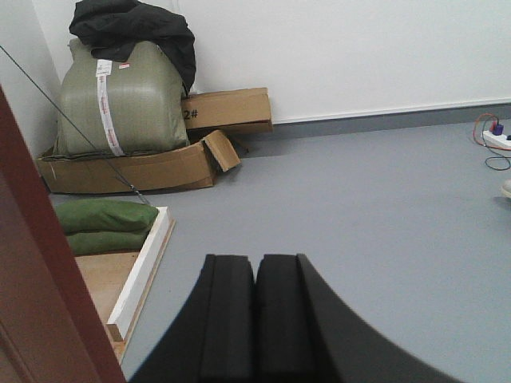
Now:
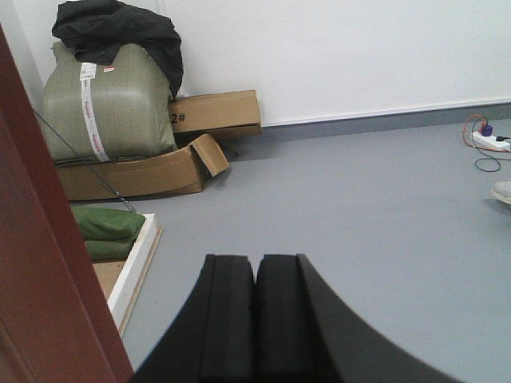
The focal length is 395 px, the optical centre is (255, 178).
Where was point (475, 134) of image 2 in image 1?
[486, 133]
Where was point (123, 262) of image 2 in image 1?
[137, 253]
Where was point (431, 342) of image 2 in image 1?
[437, 334]
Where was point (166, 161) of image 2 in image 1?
[179, 156]
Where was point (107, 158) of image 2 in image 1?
[122, 152]
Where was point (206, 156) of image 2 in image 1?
[217, 152]
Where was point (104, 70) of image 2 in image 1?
[120, 67]
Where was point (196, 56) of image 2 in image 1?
[209, 53]
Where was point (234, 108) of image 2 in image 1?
[245, 105]
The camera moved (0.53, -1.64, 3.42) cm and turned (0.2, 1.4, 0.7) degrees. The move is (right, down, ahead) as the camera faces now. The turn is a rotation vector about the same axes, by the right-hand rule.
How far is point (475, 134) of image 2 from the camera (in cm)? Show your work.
Match in image 1: (486, 133)
Lens distortion: small
Corrected for the turn = (486, 133) rotated by (-0.2, -1.4, -0.7) degrees = (473, 132)
Shift in x = 473 - 475 = -2 px, too small to triangulate
Estimated depth ≈ 218.7 cm
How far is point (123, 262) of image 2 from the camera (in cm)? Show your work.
Match in image 1: (137, 253)
Lens distortion: small
Corrected for the turn = (137, 253) rotated by (-0.2, -1.4, -0.7) degrees = (127, 257)
Shift in y = 257 - 262 = -5 px, too small to triangulate
Estimated depth ≈ 156.9 cm
